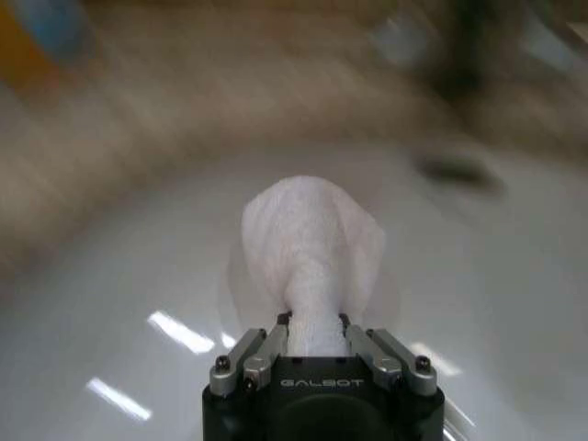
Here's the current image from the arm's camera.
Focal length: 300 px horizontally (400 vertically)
How far from the camera would you say the spot at [351, 367] is?
13.3 centimeters.
